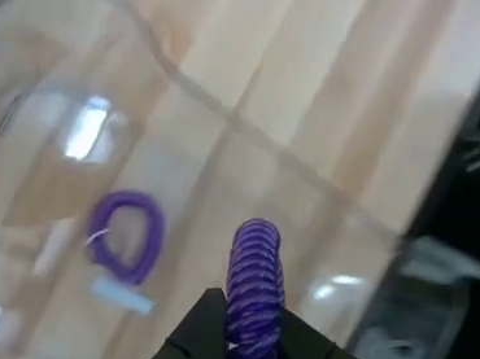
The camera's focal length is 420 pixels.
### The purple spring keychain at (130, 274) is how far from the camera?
25.8 centimeters.

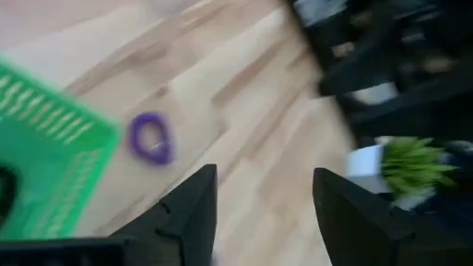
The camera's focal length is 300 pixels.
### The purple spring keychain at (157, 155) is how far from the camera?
29.8 centimeters.

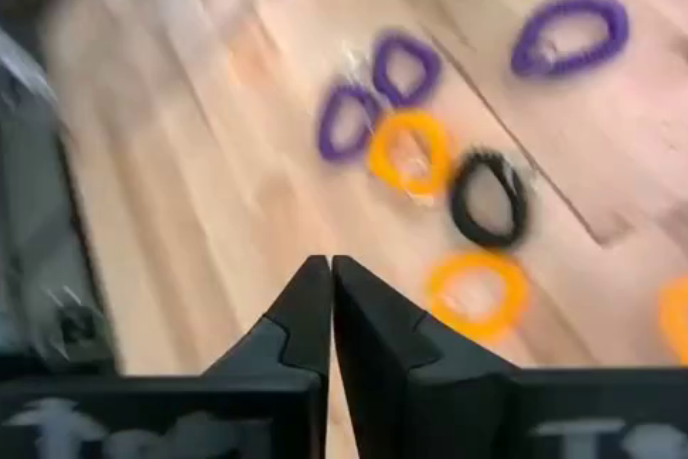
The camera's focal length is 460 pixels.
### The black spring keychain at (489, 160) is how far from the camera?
25.5 centimeters.

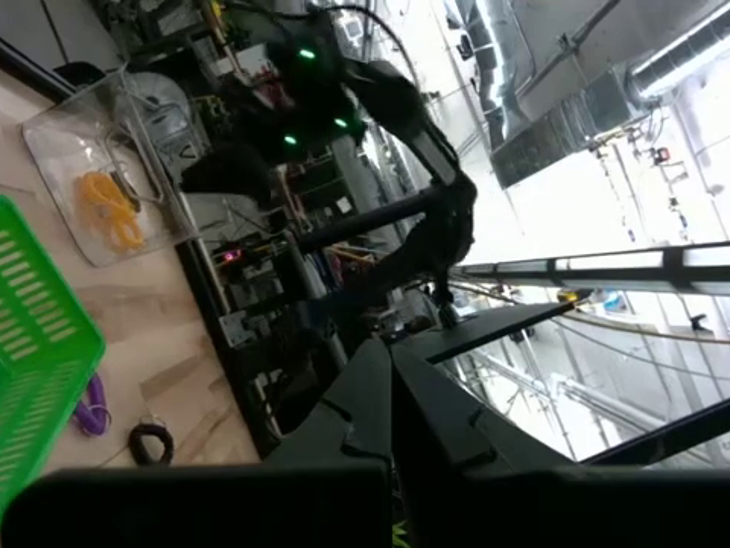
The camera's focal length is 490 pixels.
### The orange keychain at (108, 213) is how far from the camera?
53.3 centimeters.

